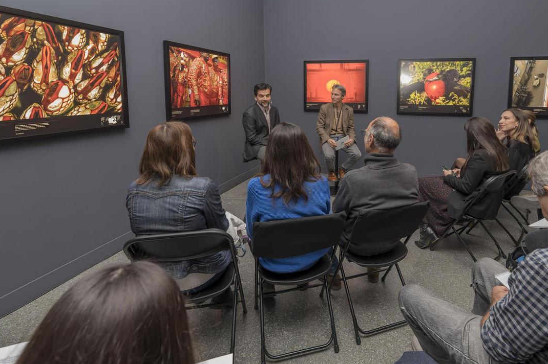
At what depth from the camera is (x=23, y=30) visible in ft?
8.45

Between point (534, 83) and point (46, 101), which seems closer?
point (46, 101)

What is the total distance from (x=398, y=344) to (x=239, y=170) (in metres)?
4.32

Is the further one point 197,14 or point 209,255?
point 197,14

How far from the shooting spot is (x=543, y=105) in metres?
5.53

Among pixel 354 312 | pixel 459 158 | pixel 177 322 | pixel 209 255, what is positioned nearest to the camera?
pixel 177 322

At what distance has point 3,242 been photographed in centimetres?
260

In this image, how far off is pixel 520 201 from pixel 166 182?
3.61 m

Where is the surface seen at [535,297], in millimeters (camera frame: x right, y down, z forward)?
(769, 341, 1074)

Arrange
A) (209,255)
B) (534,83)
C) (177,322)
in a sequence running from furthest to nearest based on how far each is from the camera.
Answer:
(534,83)
(209,255)
(177,322)

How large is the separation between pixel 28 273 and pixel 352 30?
19.0ft

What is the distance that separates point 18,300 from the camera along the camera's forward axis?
8.92 ft

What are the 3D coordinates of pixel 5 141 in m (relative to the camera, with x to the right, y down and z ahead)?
(-1.83, -0.28, 2.54)

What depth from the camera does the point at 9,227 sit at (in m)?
2.63

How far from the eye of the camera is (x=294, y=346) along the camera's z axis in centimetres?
228

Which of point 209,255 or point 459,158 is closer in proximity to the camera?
point 209,255

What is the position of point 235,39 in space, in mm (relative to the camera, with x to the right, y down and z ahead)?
(-601, -2225, 5797)

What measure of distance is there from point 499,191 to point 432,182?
741mm

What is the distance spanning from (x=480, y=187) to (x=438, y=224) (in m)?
0.61

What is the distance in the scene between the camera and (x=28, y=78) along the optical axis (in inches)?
104

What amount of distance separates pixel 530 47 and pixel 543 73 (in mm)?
423

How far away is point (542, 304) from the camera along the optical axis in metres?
1.07

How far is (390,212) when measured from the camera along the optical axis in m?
2.21
